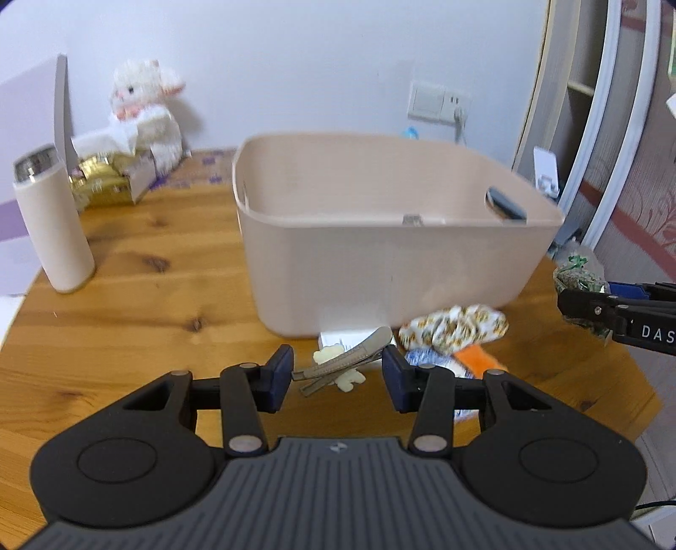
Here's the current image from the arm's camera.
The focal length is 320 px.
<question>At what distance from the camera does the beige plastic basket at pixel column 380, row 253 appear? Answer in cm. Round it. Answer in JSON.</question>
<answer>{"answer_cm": 20}</answer>
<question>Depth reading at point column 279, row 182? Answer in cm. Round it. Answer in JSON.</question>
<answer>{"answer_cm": 35}</answer>
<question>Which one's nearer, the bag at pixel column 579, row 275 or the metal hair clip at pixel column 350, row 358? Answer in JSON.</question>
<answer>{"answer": "metal hair clip"}</answer>
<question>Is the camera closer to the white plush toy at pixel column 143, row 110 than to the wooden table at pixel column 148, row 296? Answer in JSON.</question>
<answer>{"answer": false}</answer>
